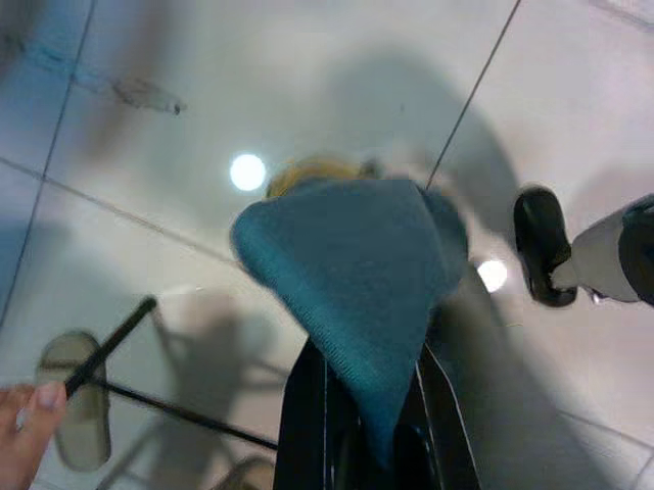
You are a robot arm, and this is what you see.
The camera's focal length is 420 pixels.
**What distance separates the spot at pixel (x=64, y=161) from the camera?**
66.0 cm.

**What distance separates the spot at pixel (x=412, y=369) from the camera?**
7.5 cm.

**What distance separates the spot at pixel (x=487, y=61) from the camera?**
59.8 cm.

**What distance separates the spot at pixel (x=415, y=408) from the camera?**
6.9 cm.

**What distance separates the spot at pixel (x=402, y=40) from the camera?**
59.8 cm.

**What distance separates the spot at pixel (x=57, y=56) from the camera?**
62.8 cm.

